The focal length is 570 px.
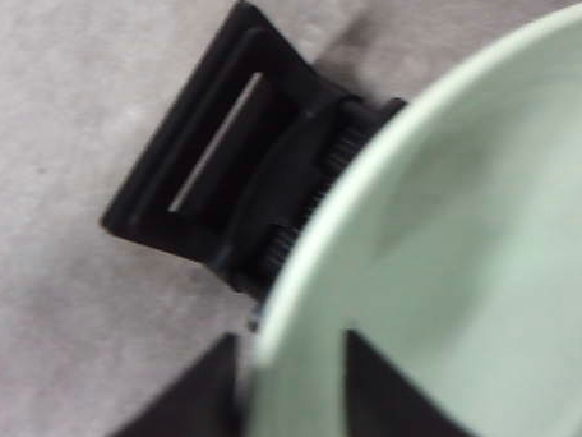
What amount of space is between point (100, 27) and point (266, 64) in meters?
0.194

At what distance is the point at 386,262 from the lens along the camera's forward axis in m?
0.137

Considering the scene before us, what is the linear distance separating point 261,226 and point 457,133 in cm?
15.0

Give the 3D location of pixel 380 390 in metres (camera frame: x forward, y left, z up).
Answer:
(0.093, -0.014, -0.028)

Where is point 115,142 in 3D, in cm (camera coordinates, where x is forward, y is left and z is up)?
(36.4, 11.1, 4.8)

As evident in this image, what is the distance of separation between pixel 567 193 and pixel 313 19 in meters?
0.201

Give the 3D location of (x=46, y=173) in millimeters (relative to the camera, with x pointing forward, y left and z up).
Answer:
(383, 162, 30)

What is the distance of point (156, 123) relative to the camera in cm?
35.4

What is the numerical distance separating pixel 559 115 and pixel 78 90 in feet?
1.066

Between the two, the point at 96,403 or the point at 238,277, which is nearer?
the point at 238,277

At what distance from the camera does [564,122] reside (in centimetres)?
14.9

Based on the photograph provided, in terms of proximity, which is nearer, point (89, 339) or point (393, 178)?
point (393, 178)

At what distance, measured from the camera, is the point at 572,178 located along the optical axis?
0.537ft

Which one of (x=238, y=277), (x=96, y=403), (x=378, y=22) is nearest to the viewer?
(x=238, y=277)

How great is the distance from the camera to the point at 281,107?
0.875 ft

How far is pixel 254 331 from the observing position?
0.281 m

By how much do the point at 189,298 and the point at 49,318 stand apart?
101mm

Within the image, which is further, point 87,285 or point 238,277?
point 87,285

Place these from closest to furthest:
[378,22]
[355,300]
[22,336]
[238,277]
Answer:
[355,300] → [238,277] → [378,22] → [22,336]

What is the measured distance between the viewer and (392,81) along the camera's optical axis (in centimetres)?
29.7

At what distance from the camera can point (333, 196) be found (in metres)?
0.106

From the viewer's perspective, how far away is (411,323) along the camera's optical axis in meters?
0.153

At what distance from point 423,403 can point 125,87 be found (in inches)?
12.93
